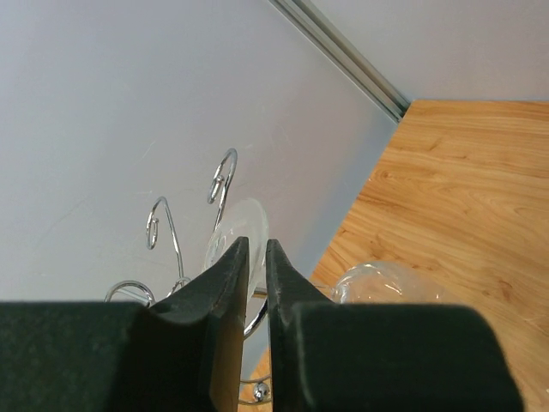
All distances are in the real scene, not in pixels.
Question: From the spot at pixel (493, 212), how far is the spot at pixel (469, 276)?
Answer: My estimate is 87 mm.

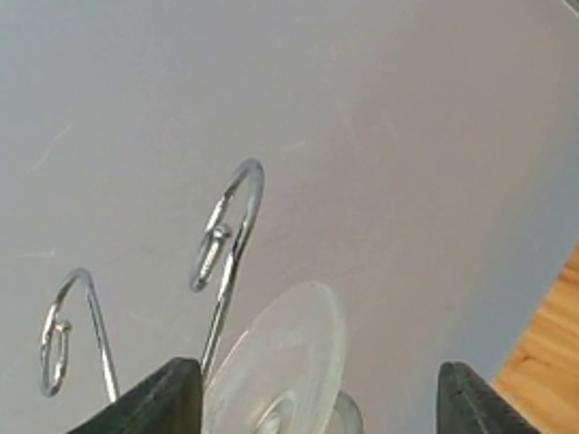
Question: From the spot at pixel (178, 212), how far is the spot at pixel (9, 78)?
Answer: My estimate is 130 mm.

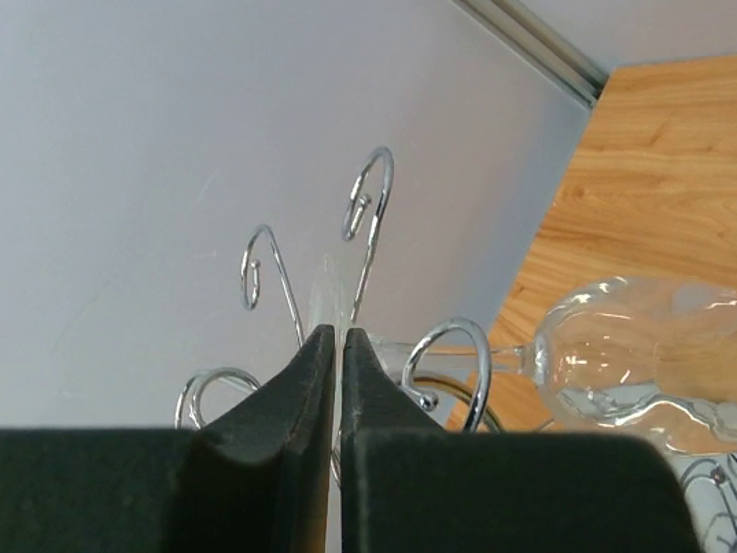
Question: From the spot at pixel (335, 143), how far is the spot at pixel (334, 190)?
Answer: My estimate is 48 mm.

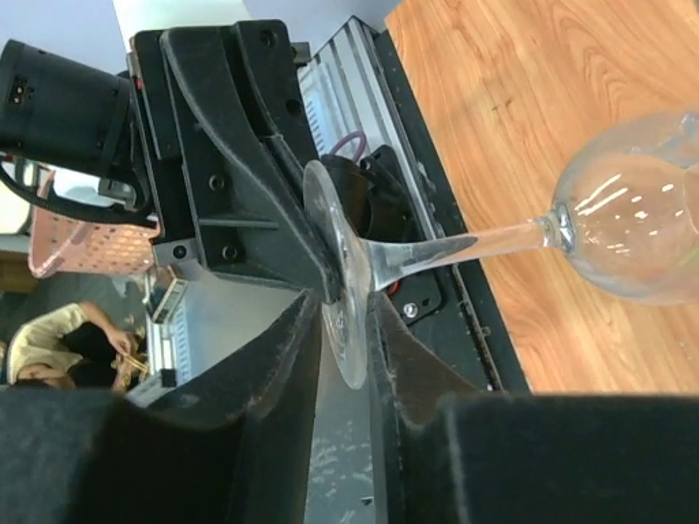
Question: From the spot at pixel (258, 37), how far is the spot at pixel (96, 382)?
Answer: My estimate is 2560 mm.

